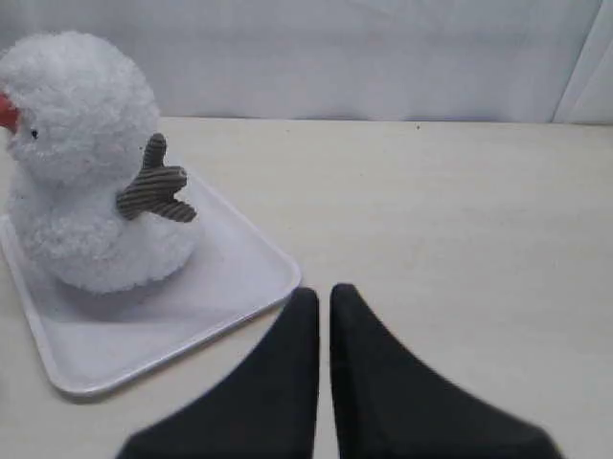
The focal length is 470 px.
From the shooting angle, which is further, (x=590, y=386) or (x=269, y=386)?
(x=590, y=386)

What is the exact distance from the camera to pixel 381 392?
0.069 meters

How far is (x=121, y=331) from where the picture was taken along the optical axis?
1.167 ft

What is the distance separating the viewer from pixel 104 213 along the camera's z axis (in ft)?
1.040

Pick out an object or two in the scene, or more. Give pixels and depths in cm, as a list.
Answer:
- tray [240,288]: 39.7 cm

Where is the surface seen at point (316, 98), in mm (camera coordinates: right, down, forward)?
(16, -167, 701)

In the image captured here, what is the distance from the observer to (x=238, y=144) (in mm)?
632

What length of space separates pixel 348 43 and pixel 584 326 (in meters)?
0.456

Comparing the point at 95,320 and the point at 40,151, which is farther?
the point at 95,320

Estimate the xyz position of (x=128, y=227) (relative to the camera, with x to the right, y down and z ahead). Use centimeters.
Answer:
(-12.4, 1.2, 33.2)

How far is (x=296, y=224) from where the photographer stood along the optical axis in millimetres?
481

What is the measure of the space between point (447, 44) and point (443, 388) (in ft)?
2.175

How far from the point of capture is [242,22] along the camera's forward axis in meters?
0.636

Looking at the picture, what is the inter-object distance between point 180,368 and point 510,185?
0.422 meters

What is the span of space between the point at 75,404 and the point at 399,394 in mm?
305

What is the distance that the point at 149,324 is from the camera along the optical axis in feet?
1.184

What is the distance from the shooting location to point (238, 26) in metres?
0.639

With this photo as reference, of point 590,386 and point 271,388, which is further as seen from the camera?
point 590,386
